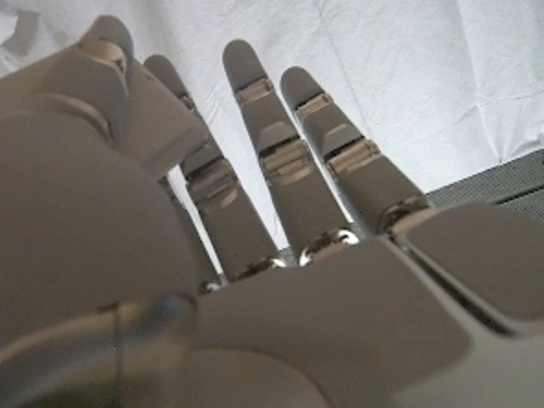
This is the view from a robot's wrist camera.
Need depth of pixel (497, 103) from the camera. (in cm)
82.0

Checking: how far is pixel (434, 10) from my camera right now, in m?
0.690

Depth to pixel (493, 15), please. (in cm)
72.1

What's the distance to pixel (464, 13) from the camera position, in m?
0.707

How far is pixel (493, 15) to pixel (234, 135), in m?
0.457

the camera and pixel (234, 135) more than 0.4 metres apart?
yes

